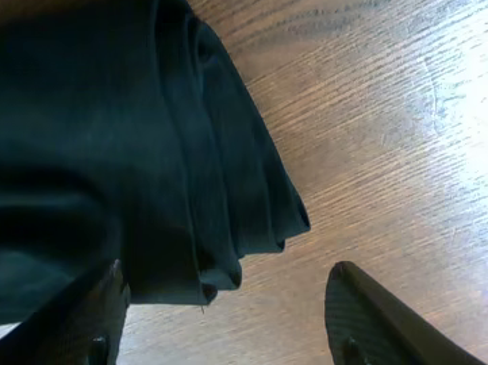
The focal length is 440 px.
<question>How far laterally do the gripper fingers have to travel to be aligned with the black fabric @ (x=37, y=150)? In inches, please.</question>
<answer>left: 3.0 inches</answer>
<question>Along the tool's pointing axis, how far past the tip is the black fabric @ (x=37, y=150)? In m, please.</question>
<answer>about 0.085 meters</answer>
